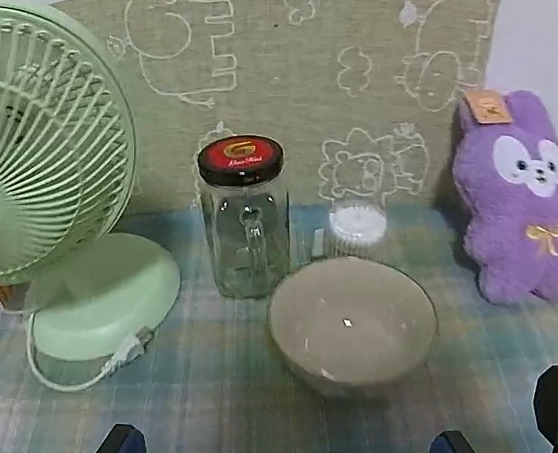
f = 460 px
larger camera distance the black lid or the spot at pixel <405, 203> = The spot at pixel <405, 203>
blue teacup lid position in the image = Not in view
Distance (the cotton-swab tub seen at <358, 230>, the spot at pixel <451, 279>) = 13 cm
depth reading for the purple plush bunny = 40 cm
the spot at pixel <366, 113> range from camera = 48 cm
